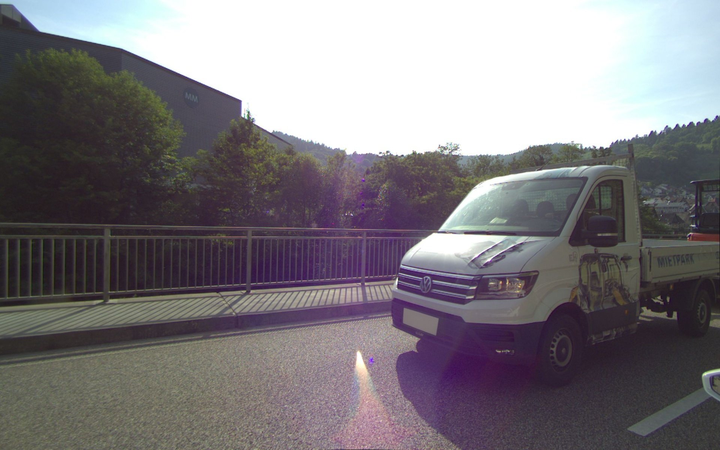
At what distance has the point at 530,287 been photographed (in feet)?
13.2

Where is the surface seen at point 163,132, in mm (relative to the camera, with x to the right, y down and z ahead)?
(-14208, -6545, 26353)

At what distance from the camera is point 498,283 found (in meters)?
4.24

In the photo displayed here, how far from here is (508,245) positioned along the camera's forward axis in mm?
4556

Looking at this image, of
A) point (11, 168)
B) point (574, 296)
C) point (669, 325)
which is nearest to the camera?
point (574, 296)

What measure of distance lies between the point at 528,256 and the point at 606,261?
0.89m

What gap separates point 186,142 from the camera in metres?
38.6

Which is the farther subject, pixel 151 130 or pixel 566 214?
pixel 151 130

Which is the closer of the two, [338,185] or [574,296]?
[574,296]

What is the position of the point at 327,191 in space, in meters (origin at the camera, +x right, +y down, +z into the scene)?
(-2.87, -2.86, 30.45)

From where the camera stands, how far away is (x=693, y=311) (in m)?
7.03

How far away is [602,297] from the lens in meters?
4.15

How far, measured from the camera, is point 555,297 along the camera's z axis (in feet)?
12.7

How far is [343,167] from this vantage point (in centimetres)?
3363

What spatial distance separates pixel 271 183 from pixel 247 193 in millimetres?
4490

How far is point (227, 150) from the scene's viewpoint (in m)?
32.7

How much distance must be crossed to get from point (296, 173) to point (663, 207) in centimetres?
2934

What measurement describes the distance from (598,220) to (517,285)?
1349 millimetres

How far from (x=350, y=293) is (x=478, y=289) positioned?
3.16 metres

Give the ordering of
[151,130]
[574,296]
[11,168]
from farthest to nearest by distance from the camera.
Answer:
1. [151,130]
2. [11,168]
3. [574,296]

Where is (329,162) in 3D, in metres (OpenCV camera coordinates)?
(-3.04, -5.74, 33.64)

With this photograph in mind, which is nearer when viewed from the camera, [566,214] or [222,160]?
[566,214]

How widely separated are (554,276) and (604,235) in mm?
792
